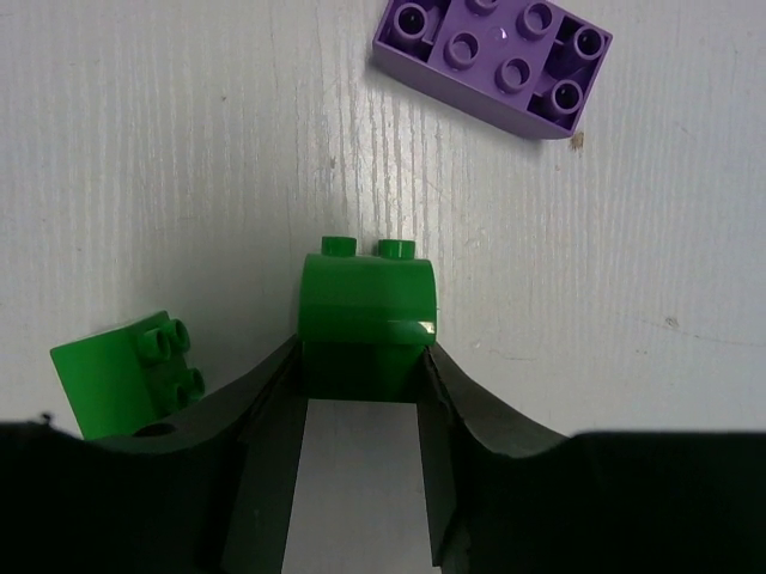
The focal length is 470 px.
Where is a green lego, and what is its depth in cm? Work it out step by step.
Pixel: (126, 377)
Edge pixels: (68, 399), (184, 359)
Apparent span = sqrt((184 - 68)^2 + (399 - 359)^2) = 123 px
Physical span: about 3.3 cm
Distance = focal length * physical span / apparent span = 470 * 3.3 / 123 = 12.6 cm
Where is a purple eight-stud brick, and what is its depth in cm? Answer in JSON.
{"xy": [515, 62], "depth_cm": 13.0}
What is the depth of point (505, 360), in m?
0.162
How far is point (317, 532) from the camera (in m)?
0.161
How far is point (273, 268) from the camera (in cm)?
14.9
